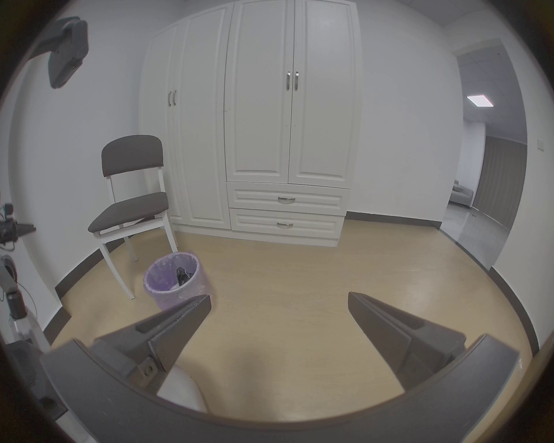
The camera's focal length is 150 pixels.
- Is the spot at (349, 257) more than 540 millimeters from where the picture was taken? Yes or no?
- yes
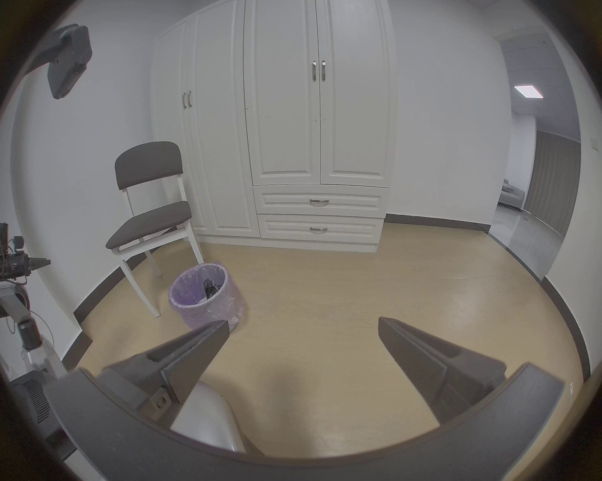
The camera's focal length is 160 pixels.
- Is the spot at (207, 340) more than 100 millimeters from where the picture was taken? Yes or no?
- no
